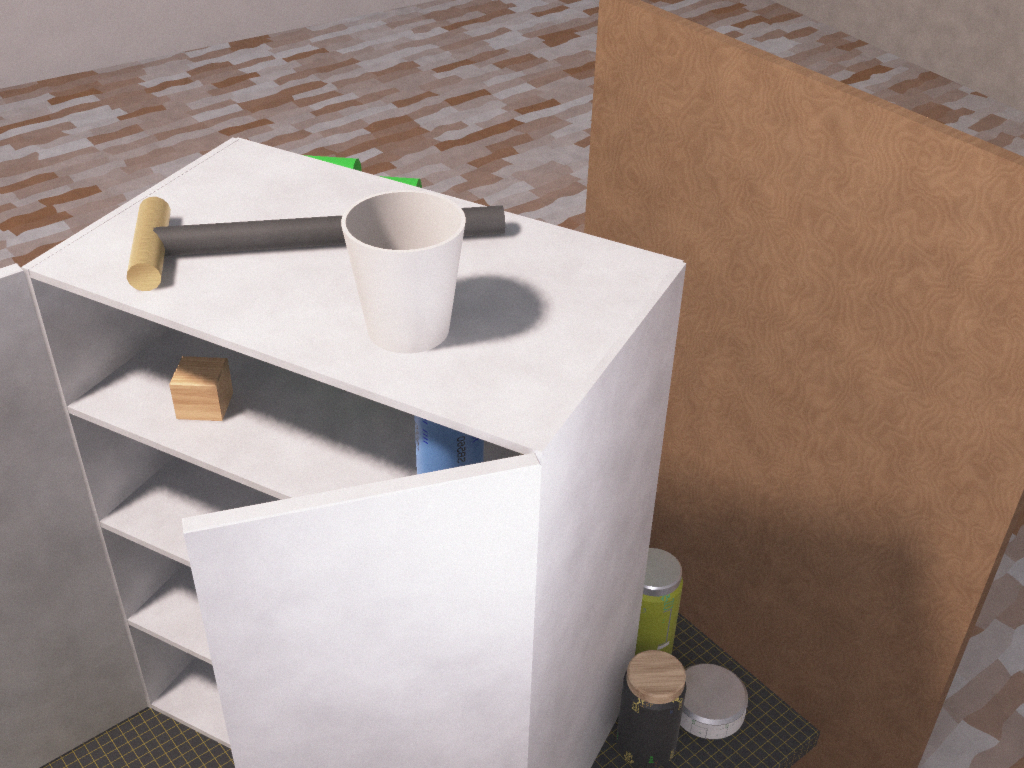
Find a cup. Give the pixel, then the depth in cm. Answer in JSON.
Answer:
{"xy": [405, 278], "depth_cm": 82.2}

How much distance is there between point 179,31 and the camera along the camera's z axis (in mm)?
4458

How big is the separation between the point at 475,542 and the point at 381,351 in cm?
17.0

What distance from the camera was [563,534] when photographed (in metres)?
0.897

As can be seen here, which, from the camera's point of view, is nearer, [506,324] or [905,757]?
[506,324]

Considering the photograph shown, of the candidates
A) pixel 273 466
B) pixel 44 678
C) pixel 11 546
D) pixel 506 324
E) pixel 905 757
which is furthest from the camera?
pixel 905 757

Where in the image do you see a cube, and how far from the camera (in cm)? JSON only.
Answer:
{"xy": [201, 388], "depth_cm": 101.1}

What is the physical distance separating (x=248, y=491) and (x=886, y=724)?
1.025 m

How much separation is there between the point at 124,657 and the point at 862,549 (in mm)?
956

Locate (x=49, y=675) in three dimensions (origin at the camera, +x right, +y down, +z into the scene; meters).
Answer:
(-0.481, 0.303, 1.199)

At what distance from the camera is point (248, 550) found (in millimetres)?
748

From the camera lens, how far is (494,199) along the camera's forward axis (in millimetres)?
3624

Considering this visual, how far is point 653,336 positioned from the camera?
3.149ft

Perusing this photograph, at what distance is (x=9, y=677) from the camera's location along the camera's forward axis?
1165 millimetres

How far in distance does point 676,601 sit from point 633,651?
0.248 feet

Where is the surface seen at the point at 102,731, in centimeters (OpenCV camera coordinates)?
(-45.9, 39.0, 129.2)

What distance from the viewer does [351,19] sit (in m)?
4.811

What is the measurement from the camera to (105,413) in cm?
104.0

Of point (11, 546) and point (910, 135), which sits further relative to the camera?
point (910, 135)
